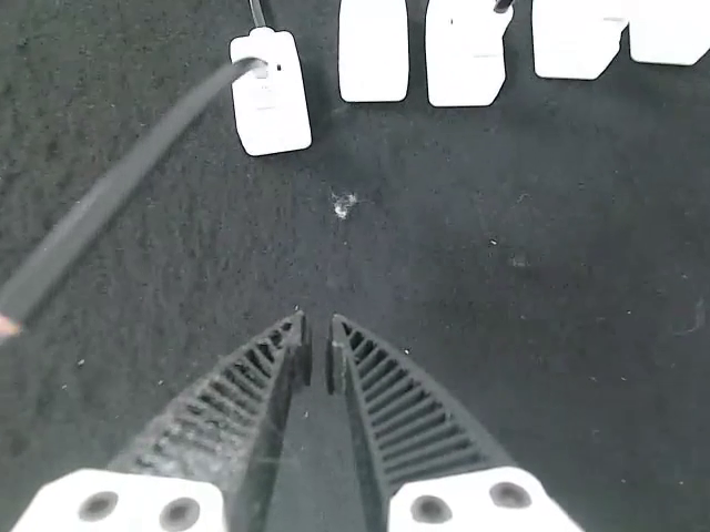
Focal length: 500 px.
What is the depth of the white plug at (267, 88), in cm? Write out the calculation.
True size ~ 5.1 cm
Edges: (258, 28), (277, 152)
Apparent size = sqrt((277 - 258)**2 + (152 - 28)**2) = 125 px
Distance from the camera = focal length * true size / apparent size = 500 * 5.1 / 125 = 20.4 cm
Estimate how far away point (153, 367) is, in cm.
20.0
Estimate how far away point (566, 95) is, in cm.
22.1
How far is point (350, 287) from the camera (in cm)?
20.4
